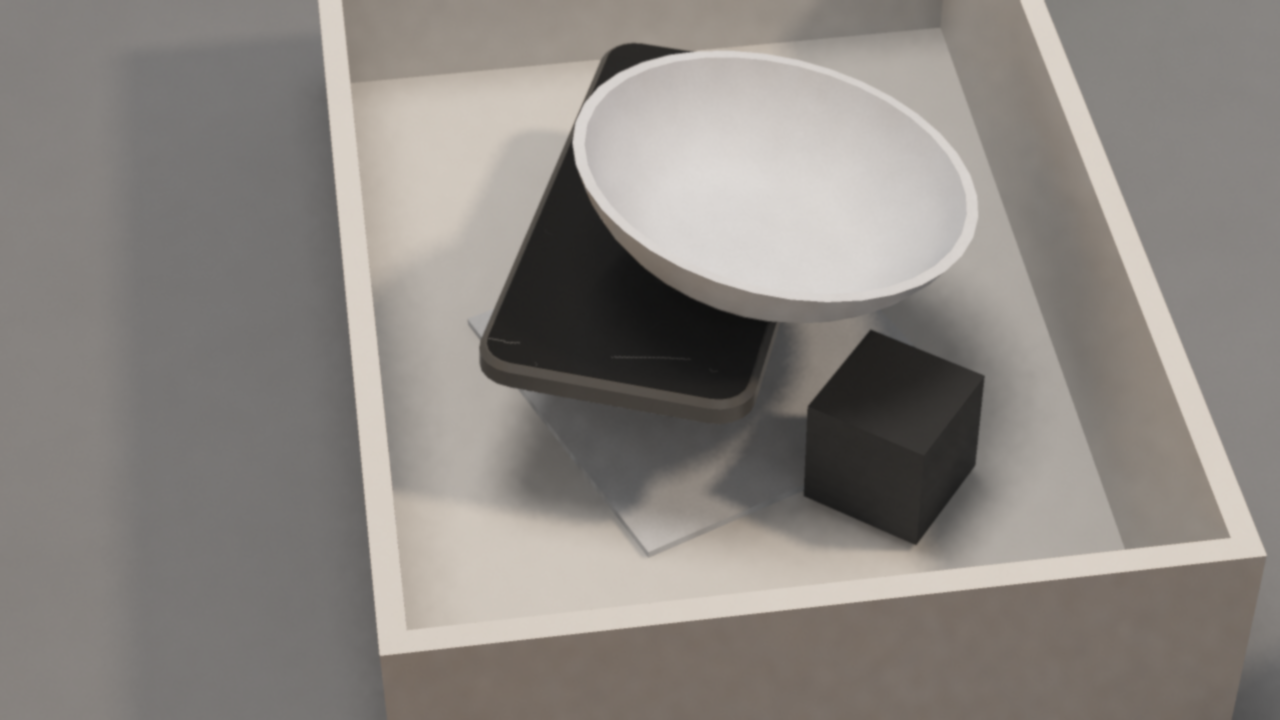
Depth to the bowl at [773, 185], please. About 76.8 centimeters.
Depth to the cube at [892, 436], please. About 71.2 centimeters.
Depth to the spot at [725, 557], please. About 73.1 centimeters.
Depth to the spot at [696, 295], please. About 70.5 centimeters.
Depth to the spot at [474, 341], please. About 79.1 centimeters.
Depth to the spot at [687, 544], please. About 73.5 centimeters.
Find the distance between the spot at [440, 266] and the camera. About 81.4 centimeters.
